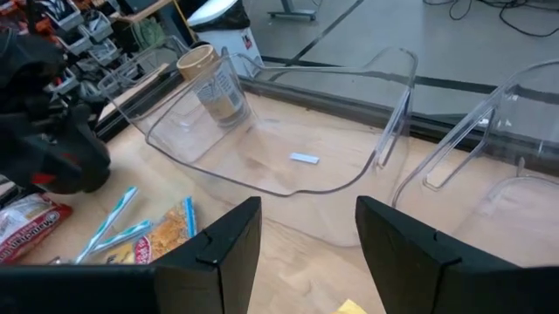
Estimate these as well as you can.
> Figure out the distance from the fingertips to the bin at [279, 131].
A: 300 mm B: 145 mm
A
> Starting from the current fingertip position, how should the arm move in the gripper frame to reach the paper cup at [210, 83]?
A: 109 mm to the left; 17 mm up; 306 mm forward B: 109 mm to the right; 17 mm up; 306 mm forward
A
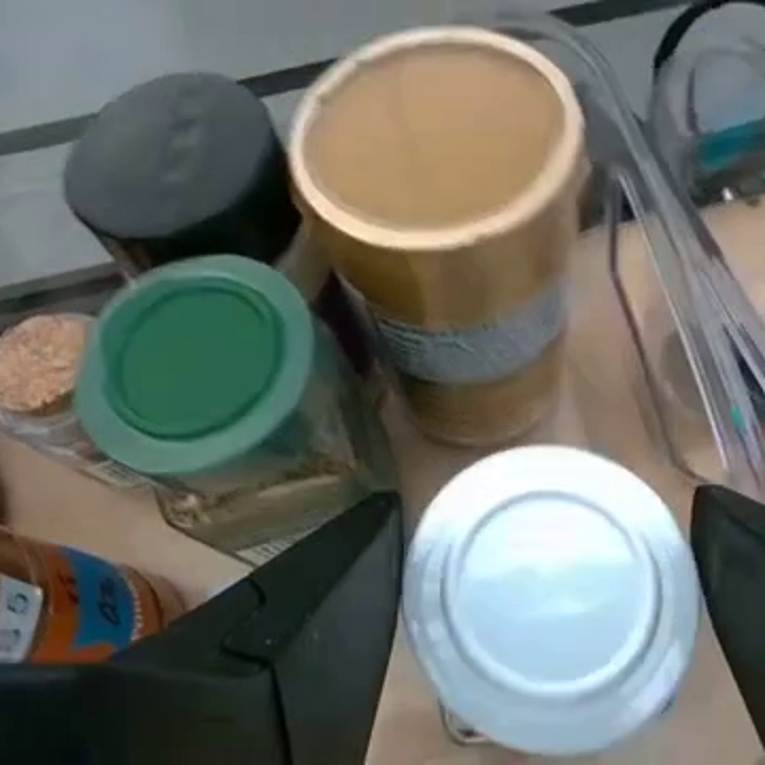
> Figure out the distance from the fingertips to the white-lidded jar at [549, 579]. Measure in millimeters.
13 mm.
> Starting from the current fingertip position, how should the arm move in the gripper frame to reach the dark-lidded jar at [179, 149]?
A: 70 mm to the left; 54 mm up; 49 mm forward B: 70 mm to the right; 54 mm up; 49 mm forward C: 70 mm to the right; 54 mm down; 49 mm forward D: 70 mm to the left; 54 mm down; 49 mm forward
A
